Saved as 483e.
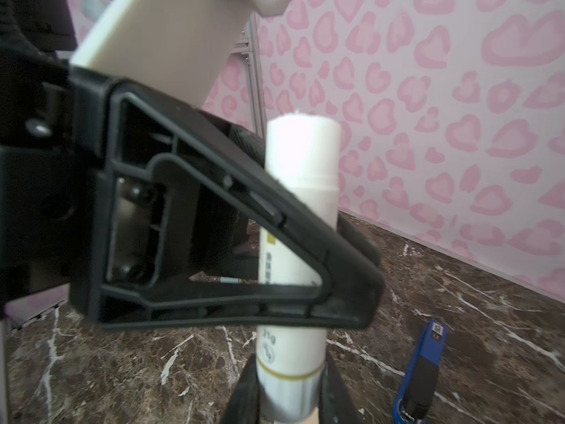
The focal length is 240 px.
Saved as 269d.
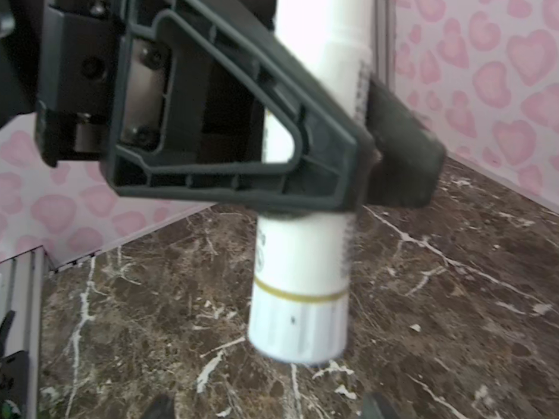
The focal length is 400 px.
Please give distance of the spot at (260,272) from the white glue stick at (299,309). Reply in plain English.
Estimated: 1.3 cm.
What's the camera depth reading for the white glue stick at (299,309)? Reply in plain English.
Approximately 9.8 cm.
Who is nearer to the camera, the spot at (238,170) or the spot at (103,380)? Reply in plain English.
The nearer one is the spot at (238,170).
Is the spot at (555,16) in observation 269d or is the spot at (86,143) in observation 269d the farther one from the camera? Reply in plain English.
The more distant is the spot at (555,16) in observation 269d.
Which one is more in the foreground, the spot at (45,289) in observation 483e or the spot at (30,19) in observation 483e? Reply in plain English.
Looks like the spot at (45,289) in observation 483e.
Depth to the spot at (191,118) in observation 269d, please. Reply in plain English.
I'd say 11.5 cm.
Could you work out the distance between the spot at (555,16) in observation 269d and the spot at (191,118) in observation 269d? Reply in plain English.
roughly 60.4 cm
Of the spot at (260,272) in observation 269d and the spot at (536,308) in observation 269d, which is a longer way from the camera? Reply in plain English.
The spot at (536,308) in observation 269d is more distant.
